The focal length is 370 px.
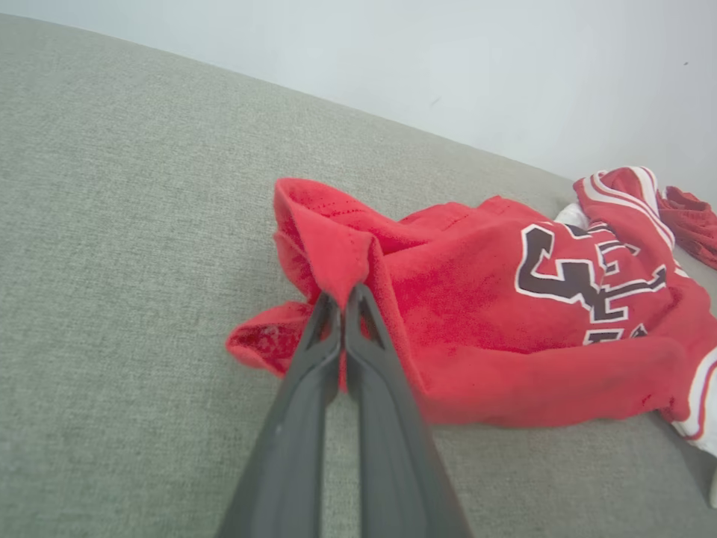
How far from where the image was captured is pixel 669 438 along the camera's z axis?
0.705 feet

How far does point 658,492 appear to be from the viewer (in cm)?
19.1

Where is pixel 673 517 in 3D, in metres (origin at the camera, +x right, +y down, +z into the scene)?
(0.167, 0.132, 0.185)

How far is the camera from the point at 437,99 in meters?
0.60

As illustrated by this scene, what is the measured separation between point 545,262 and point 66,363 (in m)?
0.24

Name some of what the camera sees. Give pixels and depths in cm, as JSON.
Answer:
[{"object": "jersey", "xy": [515, 322], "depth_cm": 19.4}]

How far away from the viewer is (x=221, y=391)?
13.8cm

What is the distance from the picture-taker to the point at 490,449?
167mm

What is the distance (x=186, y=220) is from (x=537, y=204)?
331 mm

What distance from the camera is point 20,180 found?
0.17 metres

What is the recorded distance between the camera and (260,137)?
0.872 ft

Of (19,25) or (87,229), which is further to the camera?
(19,25)

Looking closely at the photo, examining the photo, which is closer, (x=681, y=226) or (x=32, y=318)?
(x=32, y=318)

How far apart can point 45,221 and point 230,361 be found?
10.9cm

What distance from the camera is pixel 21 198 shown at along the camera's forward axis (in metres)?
0.16

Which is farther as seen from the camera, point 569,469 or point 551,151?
point 551,151

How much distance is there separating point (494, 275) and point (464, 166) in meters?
0.22

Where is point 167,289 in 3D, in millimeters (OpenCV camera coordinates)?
(-85, 9, 156)
